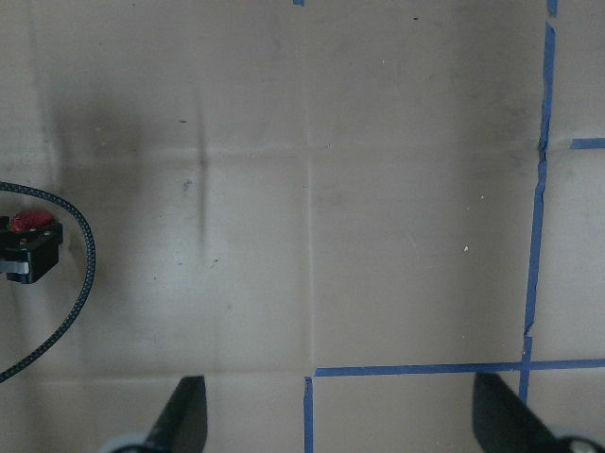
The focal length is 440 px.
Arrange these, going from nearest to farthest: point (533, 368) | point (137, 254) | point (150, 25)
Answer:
point (150, 25) → point (137, 254) → point (533, 368)

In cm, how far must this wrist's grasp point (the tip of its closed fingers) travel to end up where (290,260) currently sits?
29.4

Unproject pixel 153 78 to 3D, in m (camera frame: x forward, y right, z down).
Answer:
(0.416, -0.143, -0.140)

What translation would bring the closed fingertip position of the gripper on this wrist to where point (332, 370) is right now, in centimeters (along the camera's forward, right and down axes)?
(31.7, 1.8, 9.9)

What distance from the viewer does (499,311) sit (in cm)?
46.5

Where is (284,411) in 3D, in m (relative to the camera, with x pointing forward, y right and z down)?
(0.486, -0.023, 0.204)

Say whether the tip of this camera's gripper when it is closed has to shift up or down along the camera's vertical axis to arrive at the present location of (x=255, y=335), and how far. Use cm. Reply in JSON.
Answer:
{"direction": "down", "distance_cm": 5.9}

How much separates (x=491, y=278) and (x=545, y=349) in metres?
0.105

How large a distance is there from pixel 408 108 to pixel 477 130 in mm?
71

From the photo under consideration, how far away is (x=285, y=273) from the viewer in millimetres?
454

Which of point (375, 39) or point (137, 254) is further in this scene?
point (137, 254)

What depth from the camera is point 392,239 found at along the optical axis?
448 millimetres

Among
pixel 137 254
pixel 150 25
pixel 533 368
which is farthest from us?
pixel 533 368

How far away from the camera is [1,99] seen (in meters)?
0.418

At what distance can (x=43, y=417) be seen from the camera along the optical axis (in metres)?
0.485

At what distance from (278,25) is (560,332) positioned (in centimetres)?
42.8

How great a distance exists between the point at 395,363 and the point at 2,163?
0.451 metres

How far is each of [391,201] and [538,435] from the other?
34.1cm

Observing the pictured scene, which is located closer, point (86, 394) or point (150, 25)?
point (150, 25)

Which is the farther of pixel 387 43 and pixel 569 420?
pixel 569 420

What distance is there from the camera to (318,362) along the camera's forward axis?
475 mm

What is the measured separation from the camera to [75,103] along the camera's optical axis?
1.377 ft

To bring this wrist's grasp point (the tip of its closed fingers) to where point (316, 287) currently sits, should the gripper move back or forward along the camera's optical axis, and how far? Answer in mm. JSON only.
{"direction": "forward", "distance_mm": 298}

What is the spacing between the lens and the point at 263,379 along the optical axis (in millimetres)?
478

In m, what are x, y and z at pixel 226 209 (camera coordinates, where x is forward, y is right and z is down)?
(0.441, -0.078, -0.017)

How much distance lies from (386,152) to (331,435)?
1.042ft

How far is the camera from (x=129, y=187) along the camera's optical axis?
43.6 centimetres
